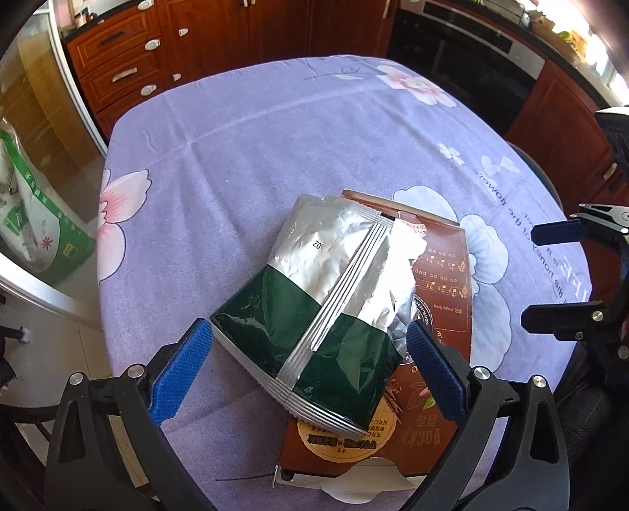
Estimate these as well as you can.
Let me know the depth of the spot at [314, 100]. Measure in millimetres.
About 262 millimetres
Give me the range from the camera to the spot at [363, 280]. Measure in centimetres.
About 12.4 centimetres
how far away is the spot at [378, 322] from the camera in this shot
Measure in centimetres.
About 11.3 centimetres
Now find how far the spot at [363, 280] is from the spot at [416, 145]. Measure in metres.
About 0.200 metres
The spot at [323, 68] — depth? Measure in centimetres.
About 32.5 centimetres
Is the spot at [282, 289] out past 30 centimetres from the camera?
No
